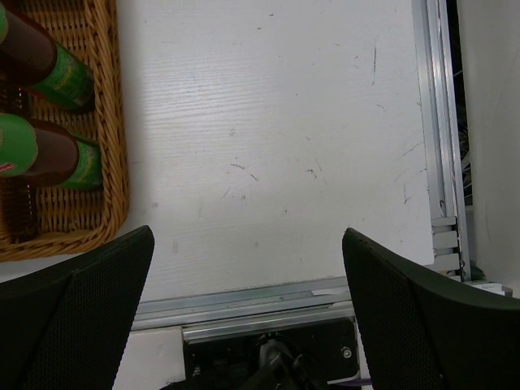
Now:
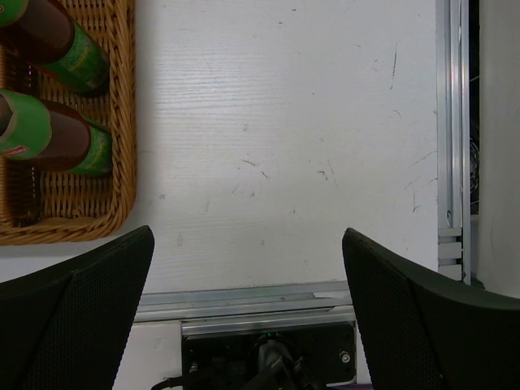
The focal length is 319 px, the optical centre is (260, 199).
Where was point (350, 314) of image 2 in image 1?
[349, 309]
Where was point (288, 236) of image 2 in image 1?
[281, 236]
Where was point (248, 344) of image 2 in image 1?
[249, 344]
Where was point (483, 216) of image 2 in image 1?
[477, 203]
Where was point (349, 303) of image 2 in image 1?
[348, 299]
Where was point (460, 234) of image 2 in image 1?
[454, 223]
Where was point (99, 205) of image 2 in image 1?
[94, 217]
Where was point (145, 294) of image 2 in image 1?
[144, 302]
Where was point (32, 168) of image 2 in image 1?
[28, 186]
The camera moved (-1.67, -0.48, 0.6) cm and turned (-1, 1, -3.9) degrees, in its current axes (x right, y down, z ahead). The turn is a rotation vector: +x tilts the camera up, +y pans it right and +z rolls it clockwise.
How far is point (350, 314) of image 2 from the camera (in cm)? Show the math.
In image 1: (349, 309)
Lens distortion: small
Corrected for the turn = (349, 309) rotated by (1, -1, 3.9) degrees = (335, 308)
Disparity in x = 335 - 350 = -15 px
Pixels from centre = 335 - 260 = 75 px
Depth = (focal length * move right - pixels from centre * move ahead) / disparity = (319 * (-1.67) - 75 * 0.6) / (-15) = (-532.73 - 45) / (-15) = -577.73 / (-15) = 38.5 cm
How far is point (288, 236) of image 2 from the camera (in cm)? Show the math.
In image 1: (281, 236)
Lens distortion: small
Corrected for the turn = (281, 236) rotated by (1, -1, 3.9) degrees = (273, 231)
Disparity in x = 273 - 288 = -15 px
Pixels from centre = 273 - 260 = 13 px
Depth = (focal length * move right - pixels from centre * move ahead) / disparity = (319 * (-1.67) - 13 * 0.6) / (-15) = (-532.73 - 7.8) / (-15) = -540.53 / (-15) = 36.0 cm
